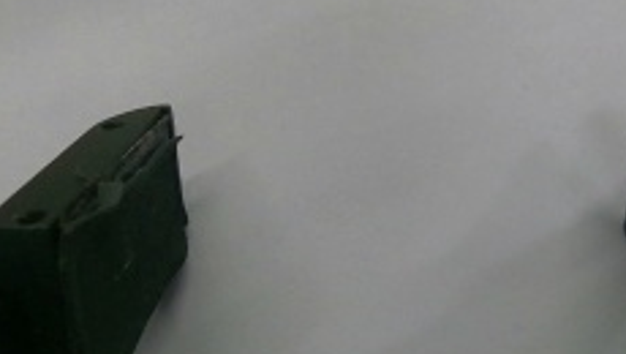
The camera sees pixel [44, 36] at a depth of 12.9 centimetres.
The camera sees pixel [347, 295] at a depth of 10.2 centimetres.
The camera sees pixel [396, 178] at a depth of 11.0 centimetres.
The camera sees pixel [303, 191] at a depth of 11.0 centimetres.
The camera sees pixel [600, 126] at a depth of 11.1 centimetres.
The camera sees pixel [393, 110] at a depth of 11.6 centimetres.
